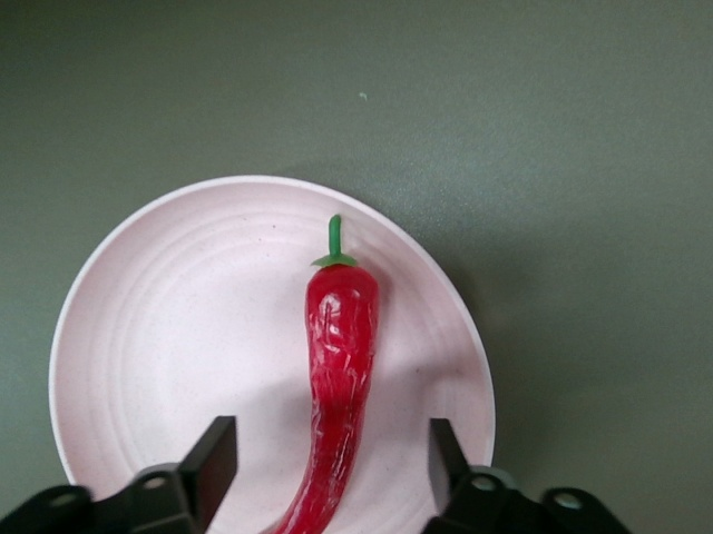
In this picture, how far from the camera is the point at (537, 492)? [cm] 18.9 cm
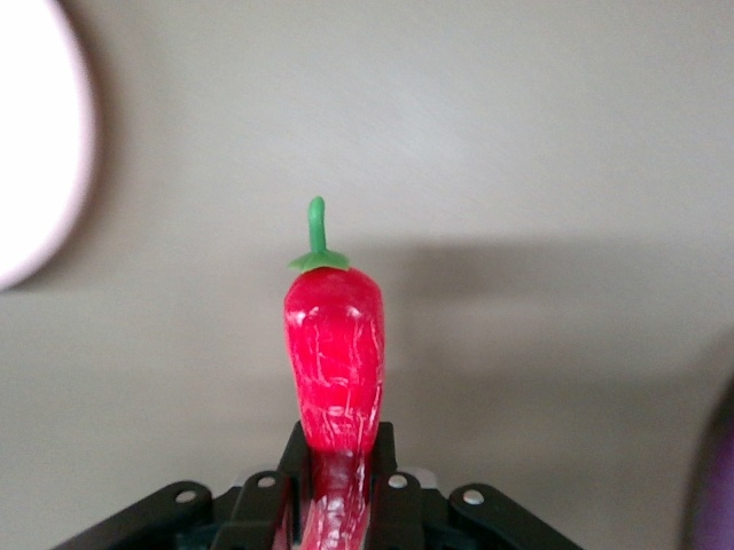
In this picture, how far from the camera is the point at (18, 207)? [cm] 24.4 cm
